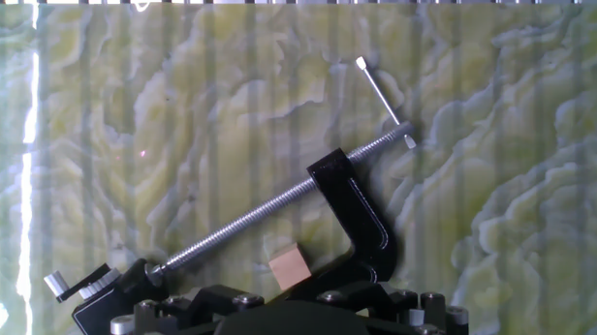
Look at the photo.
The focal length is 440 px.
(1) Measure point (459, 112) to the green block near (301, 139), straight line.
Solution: I can't spot any green block.
